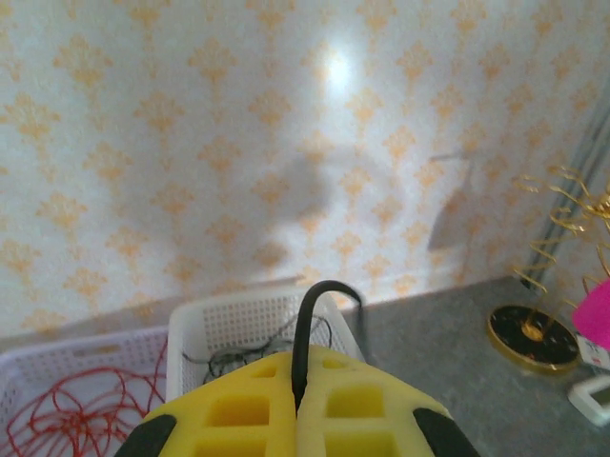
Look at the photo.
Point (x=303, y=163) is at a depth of 568 millimeters.
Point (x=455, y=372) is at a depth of 642 millimeters.
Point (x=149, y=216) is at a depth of 538 millimeters.
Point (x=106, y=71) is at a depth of 429 millimeters.
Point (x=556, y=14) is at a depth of 563 millimeters.
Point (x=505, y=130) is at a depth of 653 millimeters.
